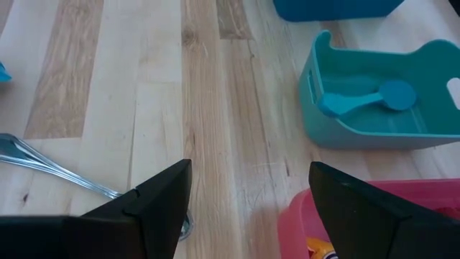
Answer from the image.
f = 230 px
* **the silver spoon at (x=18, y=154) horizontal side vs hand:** left
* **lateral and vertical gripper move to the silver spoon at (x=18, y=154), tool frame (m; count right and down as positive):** (-0.18, +0.03)
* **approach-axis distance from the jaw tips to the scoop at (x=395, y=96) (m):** 0.15
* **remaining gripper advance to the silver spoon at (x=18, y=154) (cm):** 7
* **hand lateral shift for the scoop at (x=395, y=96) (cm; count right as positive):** +17
